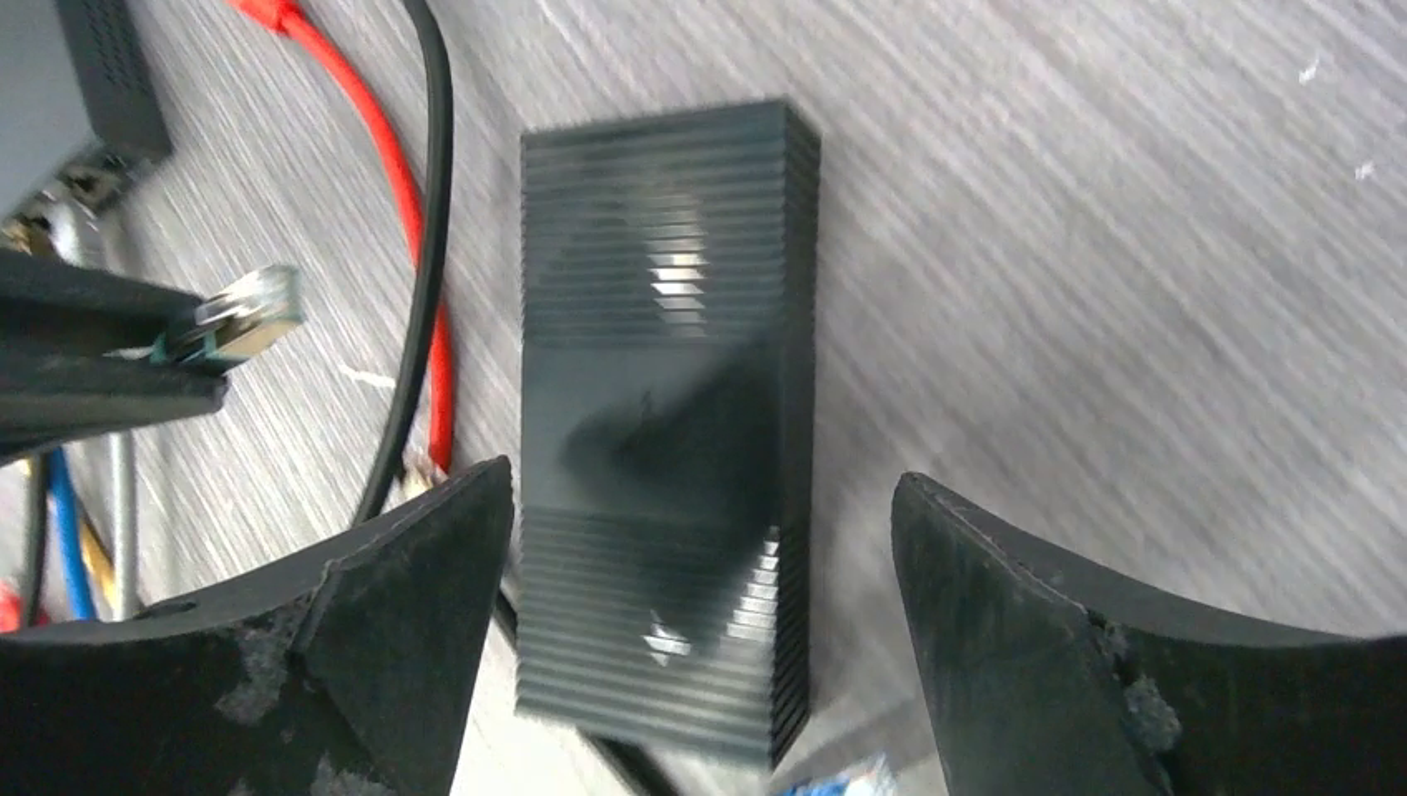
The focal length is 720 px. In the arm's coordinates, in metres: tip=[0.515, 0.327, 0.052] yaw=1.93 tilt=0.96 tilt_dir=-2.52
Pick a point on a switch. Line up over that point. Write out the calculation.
Switch: at (664, 415)
Going straight down, the gripper lands at: (698, 480)
Error right in the picture ≈ -0.007 m
Error up in the picture ≈ 0.015 m
Picture right, in the arm's axes = (cos(yaw), sin(yaw)) = (cos(1.93), sin(1.93)) = (-0.352, 0.936)
Picture up, in the arm's axes = (-sin(yaw), cos(yaw)) = (-0.936, -0.352)
Move = error right × picture right + error up × picture up = -0.007 × (-0.352, 0.936) + 0.015 × (-0.936, -0.352) = (-0.012, -0.012) m
Goal = tip + move = (0.515, 0.327) + (-0.012, -0.012) = (0.503, 0.315) m
Distance to move = √((-0.012)² + (-0.012)²) = 0.017 m
Lined up before the move (within 0.02 m)? 0.017 < 0.02, so yes
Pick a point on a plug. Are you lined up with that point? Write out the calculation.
Plug: at (241, 319)
Going straight down, the gripper lands at: (698, 480)
Error right in the picture ≈ -0.072 m
Error up in the picture ≈ 0.031 m
Picture right, in the arm's axes = (cos(yaw), sin(yaw)) = (cos(1.93), sin(1.93)) = (-0.352, 0.936)
Picture up, in the arm's axes = (-sin(yaw), cos(yaw)) = (-0.936, -0.352)
Move = error right × picture right + error up × picture up = -0.072 × (-0.352, 0.936) + 0.031 × (-0.936, -0.352) = (-0.004, -0.078) m
Goal = tip + move = (0.515, 0.327) + (-0.004, -0.078) = (0.511, 0.249) m
Distance to move = √((-0.004)² + (-0.078)²) = 0.078 m
Lined up (within 0.02 m)? 0.078 ≥ 0.02, so no
